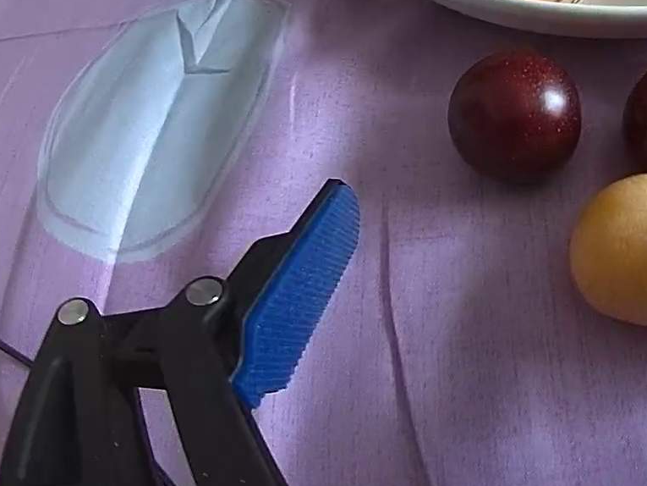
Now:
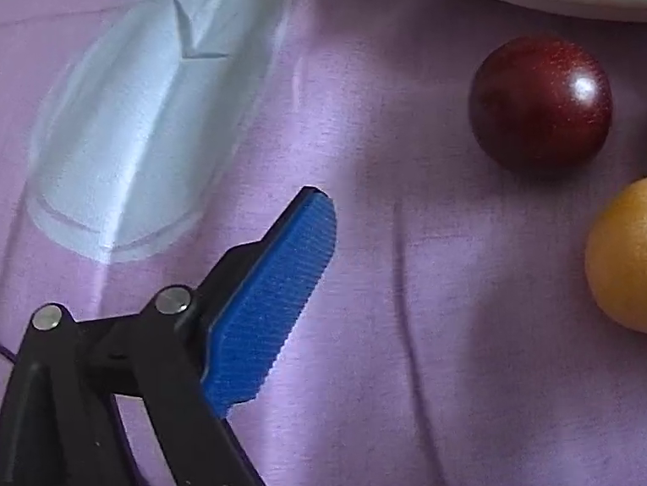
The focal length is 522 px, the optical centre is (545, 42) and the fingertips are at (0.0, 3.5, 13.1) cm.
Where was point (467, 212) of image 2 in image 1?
[450, 215]
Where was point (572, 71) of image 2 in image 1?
[542, 84]
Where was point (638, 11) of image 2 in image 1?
[607, 28]
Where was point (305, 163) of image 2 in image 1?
[300, 170]
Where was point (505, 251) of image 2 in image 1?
[485, 250]
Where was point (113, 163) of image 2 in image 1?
[119, 170]
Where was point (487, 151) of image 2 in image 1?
[466, 158]
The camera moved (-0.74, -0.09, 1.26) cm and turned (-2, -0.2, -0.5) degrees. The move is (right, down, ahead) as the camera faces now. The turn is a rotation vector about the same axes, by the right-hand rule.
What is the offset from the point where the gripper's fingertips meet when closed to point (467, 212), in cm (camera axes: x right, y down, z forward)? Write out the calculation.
Match in image 1: (450, 215)
Lens distortion: small
Without the rotation = (450, 215) rotated by (2, 0.2, 0.5) degrees = (451, 194)
Parallax in y = 194 − 212 = -18 px
Pixels from centre = 194 − 42 = 152 px
Depth = (focal length × move down − pixels from centre × move ahead) / parallax = (522 × (-0.09) − 152 × 1.26) / (-18) = (-46.98 − 191.52) / (-18) = -238.5 / (-18) = 13.2 cm
Right of the camera ≈ -2.1 cm
Down from the camera ≈ 4.5 cm
From the fingertips = (right, down, depth) − fingertips = (-2.1, 4.5, 13.2) − (0.0, 3.5, 13.1) = (-2.1, 1.0, 0.1) cm
If I closed now, would that point be between the fingertips? maybe
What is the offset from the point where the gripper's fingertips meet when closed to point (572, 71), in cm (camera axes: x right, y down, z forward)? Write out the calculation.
Match in image 1: (542, 84)
Lens distortion: small
Without the rotation = (542, 84) rotated by (2, 0.2, 0.5) degrees = (544, 66)
Parallax in x = 544 − 572 = -28 px
Pixels from centre = 544 − 545 = -1 px
Depth = (focal length × move right − pixels from centre × move ahead) / parallax = (522 × (-0.74) − (-1) × 1.26) / (-28) = (-386.28 − (-1.26)) / (-28) = -385.02 / (-28) = 13.8 cm
Right of the camera = (x − centre x) × depth / focal length = (572 − 545) × 13.8 / 522 = 0.7 cm
Down from the camera = (y − centre y) × depth / focal length = (71 − 42) × 13.8 / 522 = 0.8 cm
From the fingertips = (right, down, depth) − fingertips = (0.7, 0.8, 13.8) − (0.0, 3.5, 13.1) = (0.7, -2.7, 0.7) cm
If I closed now, would that point be between the fingertips? no
